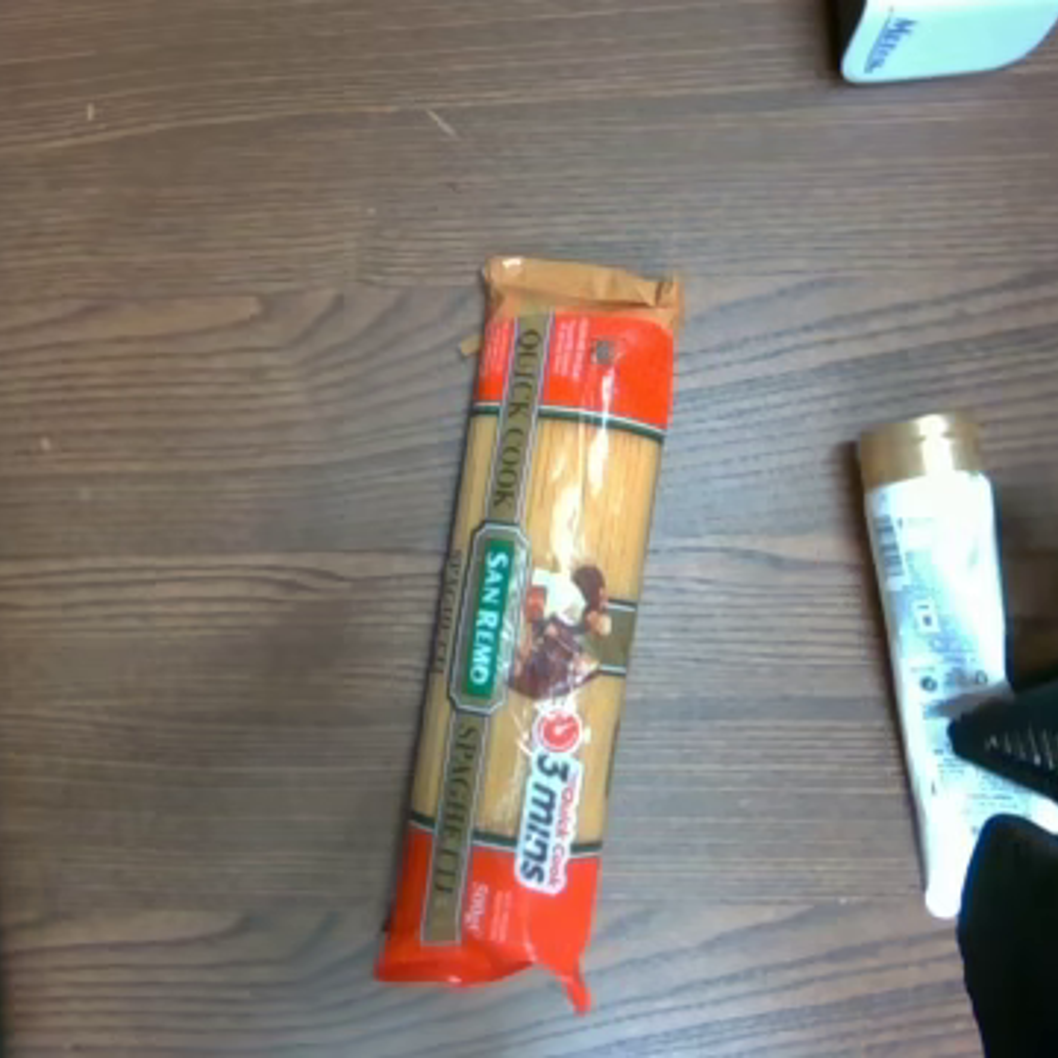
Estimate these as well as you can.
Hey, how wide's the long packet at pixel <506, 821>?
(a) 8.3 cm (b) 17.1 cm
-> a
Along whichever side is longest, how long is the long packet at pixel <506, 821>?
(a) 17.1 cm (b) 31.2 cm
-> b
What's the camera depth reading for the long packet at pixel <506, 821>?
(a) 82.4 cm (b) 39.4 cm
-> b
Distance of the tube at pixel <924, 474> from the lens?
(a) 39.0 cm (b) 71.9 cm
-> a
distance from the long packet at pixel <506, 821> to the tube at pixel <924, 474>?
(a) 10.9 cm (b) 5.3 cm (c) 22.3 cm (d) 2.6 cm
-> c
